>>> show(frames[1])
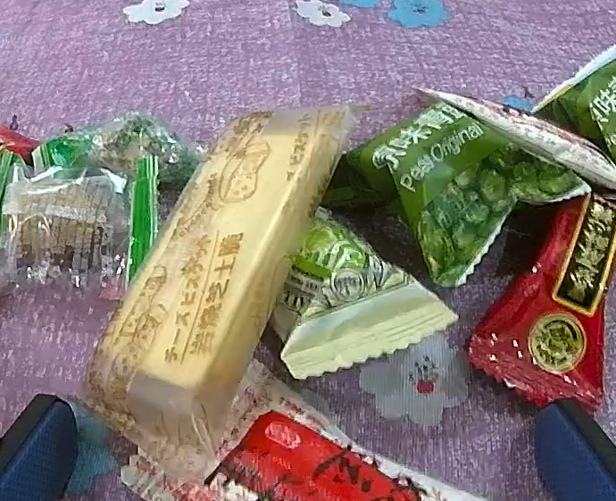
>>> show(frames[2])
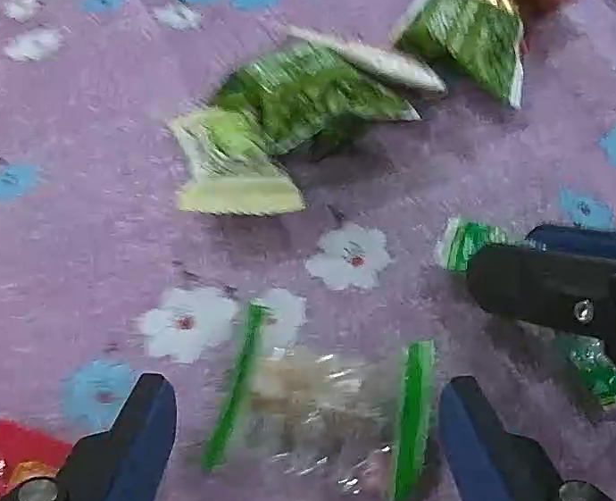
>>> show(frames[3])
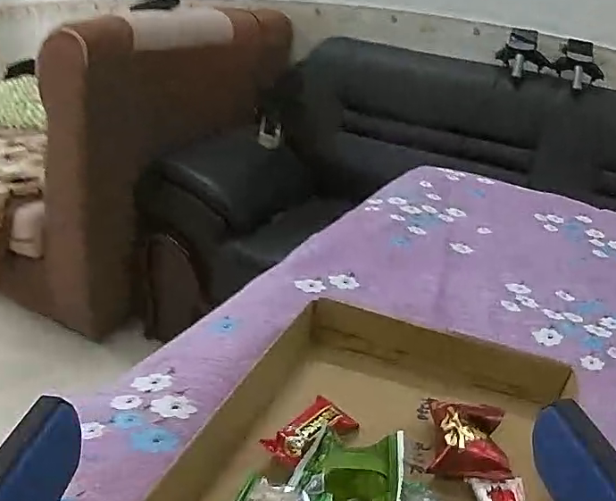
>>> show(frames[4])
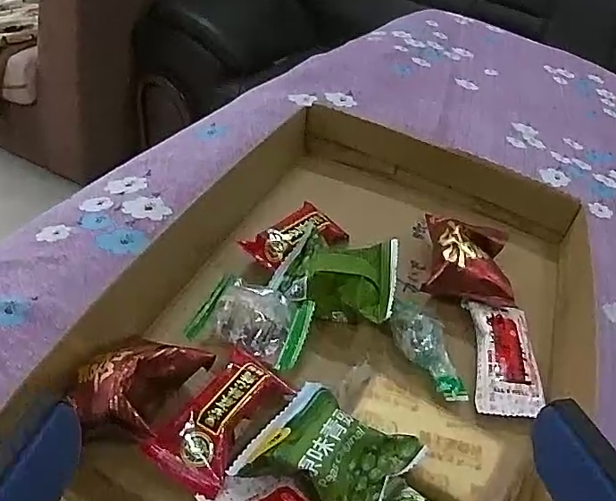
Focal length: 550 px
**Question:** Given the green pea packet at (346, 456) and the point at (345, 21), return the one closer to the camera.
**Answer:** It looks like the green pea packet at (346, 456) is nearer.

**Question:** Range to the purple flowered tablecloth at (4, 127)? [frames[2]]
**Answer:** The depth is 0.187 metres.

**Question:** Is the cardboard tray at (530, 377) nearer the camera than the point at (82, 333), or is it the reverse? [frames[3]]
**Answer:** The cardboard tray at (530, 377) is closer to the camera.

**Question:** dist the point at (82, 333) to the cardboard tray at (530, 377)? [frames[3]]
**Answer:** I get 1.434 metres.

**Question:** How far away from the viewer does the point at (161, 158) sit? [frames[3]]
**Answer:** Roughly 1.446 metres from the viewpoint.

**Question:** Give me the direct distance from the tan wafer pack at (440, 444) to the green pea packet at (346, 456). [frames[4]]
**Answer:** Roughly 0.050 metres in a straight line.

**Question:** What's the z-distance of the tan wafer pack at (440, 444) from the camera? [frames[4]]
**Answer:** That's 0.212 metres.

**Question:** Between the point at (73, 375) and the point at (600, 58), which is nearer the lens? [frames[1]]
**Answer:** The closer one is the point at (73, 375).

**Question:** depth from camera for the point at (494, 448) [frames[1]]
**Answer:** It's about 0.109 metres away.

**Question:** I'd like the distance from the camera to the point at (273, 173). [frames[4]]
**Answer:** It's 0.350 metres away.

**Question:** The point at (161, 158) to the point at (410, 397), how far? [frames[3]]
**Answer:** About 1.229 metres apart.

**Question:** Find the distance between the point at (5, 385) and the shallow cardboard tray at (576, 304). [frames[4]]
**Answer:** roughly 0.288 metres

